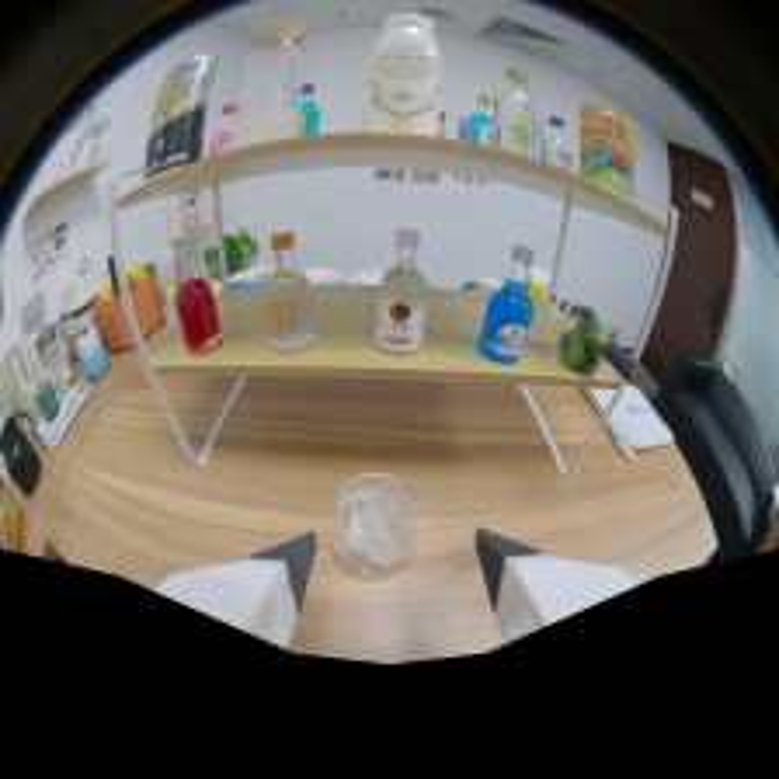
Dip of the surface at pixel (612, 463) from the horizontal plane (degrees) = 0
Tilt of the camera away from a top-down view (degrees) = 52
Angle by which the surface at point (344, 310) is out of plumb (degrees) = 88
